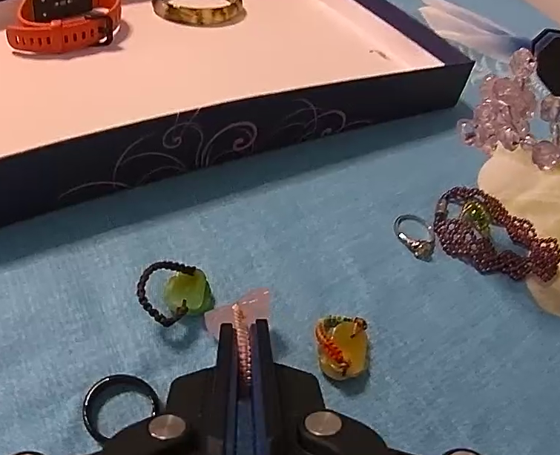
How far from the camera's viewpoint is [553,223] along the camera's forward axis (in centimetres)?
20.6

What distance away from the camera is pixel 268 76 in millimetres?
238

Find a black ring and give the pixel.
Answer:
(120,401)

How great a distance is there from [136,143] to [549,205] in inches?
8.10

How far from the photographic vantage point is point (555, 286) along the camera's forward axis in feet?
0.583

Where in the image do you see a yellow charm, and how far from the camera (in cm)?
[344,349], 13.2 cm

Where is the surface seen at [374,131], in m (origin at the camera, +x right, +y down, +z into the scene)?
(0.048, -0.048, 0.223)

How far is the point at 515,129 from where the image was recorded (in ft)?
0.425

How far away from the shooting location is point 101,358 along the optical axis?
125 mm

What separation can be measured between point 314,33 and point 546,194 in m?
0.177

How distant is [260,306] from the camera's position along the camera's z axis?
131 millimetres

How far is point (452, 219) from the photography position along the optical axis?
0.189 meters

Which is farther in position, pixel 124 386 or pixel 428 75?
pixel 428 75

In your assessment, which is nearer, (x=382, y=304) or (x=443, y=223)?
(x=382, y=304)

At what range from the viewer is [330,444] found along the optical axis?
7.5 centimetres

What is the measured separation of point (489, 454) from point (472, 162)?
149mm

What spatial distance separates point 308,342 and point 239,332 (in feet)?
0.110

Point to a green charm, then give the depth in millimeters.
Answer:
(187, 290), 140 millimeters

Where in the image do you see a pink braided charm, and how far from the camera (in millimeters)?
(244,327), 120 millimeters

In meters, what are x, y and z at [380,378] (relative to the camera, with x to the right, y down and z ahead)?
(0.032, 0.048, 0.138)

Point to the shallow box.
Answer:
[161, 156]

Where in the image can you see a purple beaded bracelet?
(495,238)

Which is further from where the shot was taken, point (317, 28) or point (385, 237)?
point (317, 28)
